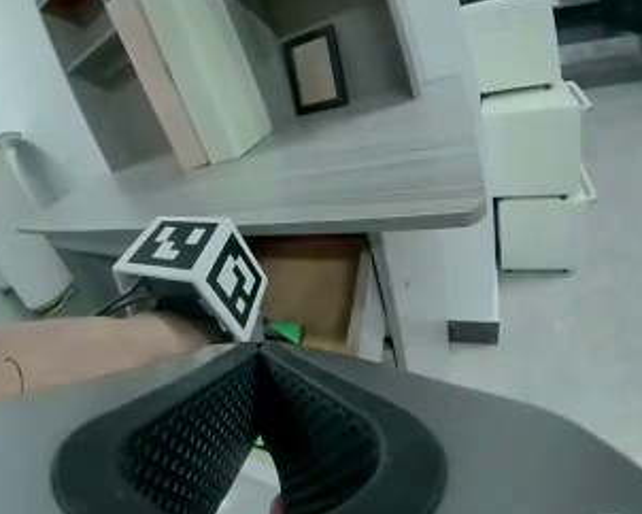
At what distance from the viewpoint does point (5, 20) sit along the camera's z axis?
0.69 meters

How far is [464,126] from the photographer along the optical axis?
29.4cm

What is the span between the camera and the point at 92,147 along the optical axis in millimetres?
953

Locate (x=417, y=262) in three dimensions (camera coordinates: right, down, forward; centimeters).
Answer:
(12.3, 0.9, 41.5)

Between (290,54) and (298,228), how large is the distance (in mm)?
489

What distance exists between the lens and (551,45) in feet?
2.25

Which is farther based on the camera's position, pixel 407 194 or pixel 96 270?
pixel 96 270

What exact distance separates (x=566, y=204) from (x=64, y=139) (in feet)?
5.85

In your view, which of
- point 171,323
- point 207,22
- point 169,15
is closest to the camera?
point 171,323

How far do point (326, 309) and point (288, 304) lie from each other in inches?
1.94

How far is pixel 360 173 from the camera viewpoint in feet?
0.91

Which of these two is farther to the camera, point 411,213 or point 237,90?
point 237,90

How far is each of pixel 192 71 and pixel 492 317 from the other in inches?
35.05

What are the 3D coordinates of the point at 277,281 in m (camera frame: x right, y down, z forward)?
(-0.053, 0.031, 0.402)

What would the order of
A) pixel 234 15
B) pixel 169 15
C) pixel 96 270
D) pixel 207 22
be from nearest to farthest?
pixel 169 15 < pixel 207 22 < pixel 234 15 < pixel 96 270

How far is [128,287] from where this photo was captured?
19.6 centimetres

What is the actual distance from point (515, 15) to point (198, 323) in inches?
40.36

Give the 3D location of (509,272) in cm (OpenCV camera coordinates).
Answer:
(62.8, 7.2, 104.5)

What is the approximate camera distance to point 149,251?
0.20m

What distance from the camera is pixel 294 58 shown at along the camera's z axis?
54.8cm

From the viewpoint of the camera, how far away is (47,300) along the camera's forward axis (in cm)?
116.2

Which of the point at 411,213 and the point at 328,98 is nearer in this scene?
the point at 411,213

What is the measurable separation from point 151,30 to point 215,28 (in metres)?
0.10
